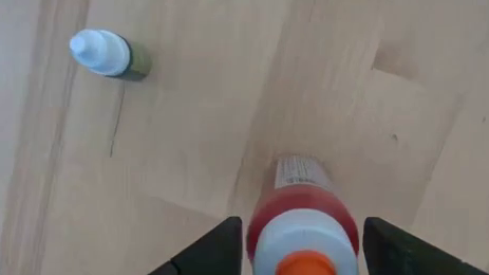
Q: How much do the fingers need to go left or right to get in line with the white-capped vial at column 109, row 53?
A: Maybe 7.2 centimeters to the left.
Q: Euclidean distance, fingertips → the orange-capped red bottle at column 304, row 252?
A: Close to 2.9 centimeters.
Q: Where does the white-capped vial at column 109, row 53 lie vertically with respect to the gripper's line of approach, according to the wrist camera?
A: You need 5.4 centimeters up.
